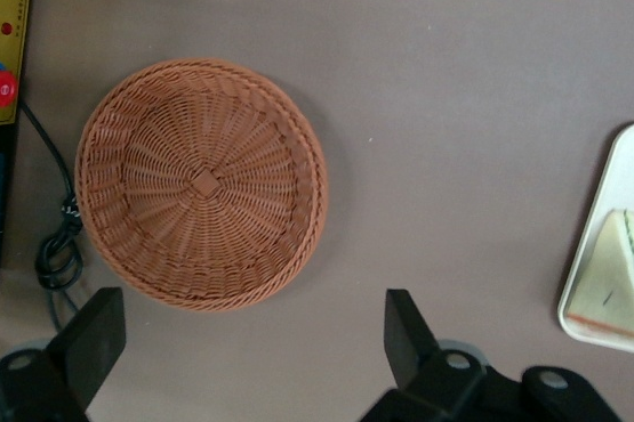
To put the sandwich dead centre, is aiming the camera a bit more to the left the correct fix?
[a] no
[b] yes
a
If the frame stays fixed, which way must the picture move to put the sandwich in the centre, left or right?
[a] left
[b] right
a
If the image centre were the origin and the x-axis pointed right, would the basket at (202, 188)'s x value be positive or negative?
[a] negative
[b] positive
a
